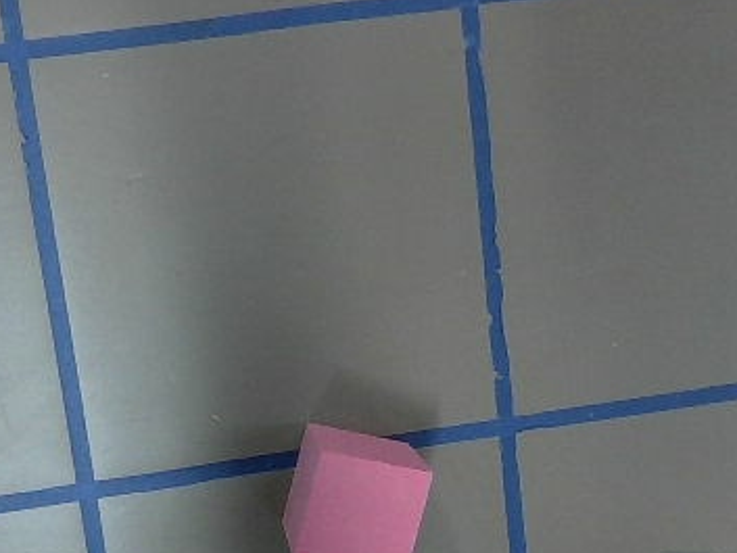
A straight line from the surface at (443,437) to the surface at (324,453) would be 9.6 cm long.
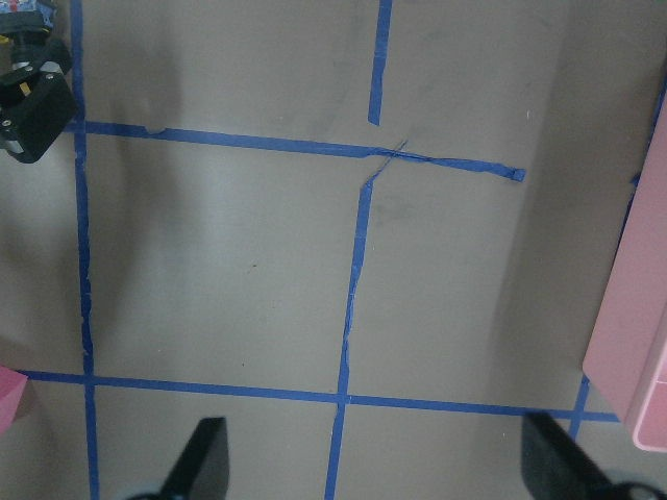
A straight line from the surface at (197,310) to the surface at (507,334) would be 28.9 cm long.
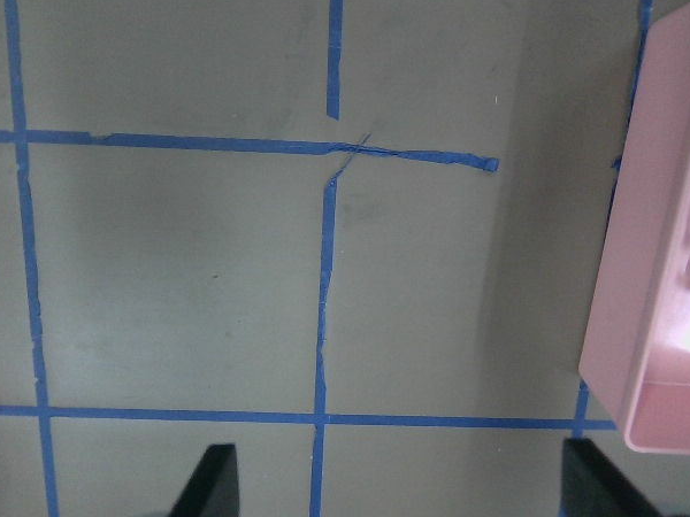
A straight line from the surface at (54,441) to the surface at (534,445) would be 43.2 cm long.
